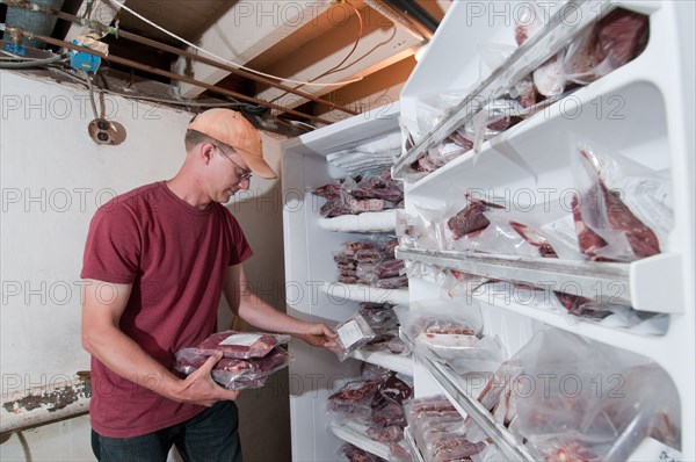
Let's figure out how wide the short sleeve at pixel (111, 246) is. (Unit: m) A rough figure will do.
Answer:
0.21 metres
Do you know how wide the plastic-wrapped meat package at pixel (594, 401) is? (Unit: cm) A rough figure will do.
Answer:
24 centimetres
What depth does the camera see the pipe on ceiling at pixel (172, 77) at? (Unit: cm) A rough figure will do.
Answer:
177 centimetres
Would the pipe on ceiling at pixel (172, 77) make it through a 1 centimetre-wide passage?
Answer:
no
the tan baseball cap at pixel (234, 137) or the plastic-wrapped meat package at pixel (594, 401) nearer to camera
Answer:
the plastic-wrapped meat package
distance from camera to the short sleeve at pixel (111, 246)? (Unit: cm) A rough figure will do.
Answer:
130 centimetres
